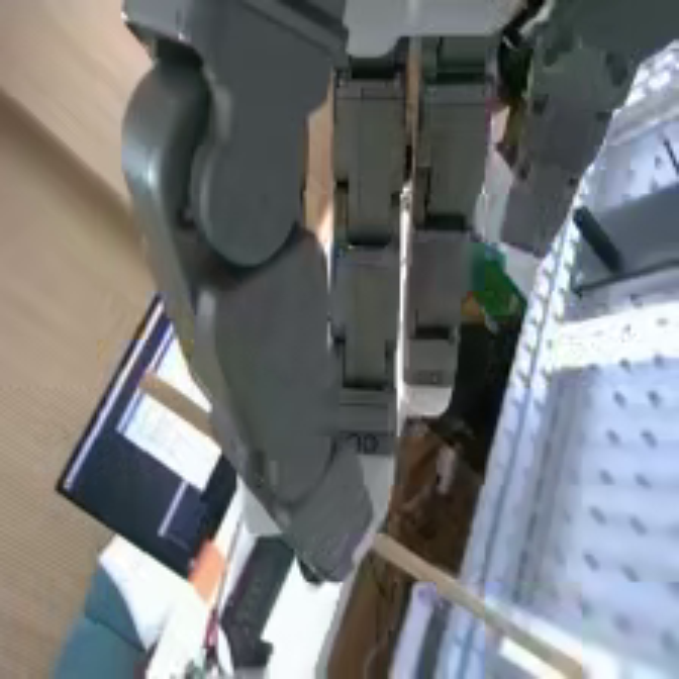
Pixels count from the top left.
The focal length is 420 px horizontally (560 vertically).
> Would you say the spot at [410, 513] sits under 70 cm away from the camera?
No
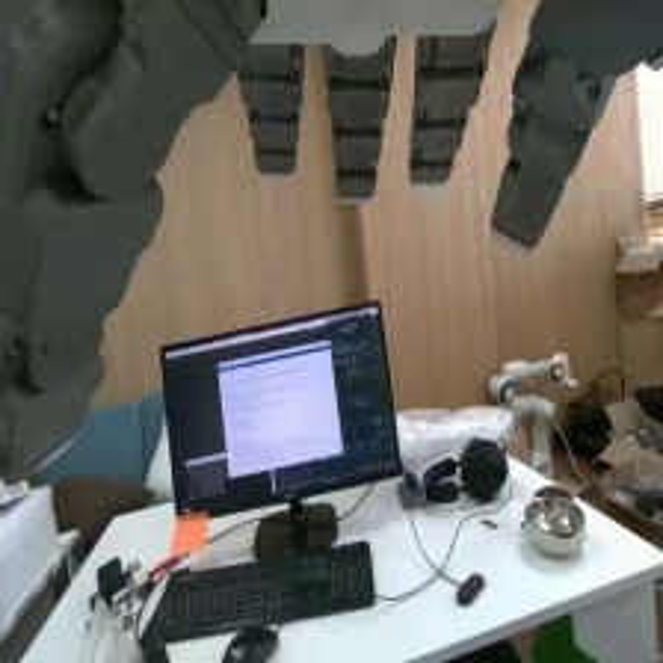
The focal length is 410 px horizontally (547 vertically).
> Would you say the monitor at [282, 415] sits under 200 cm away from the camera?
Yes
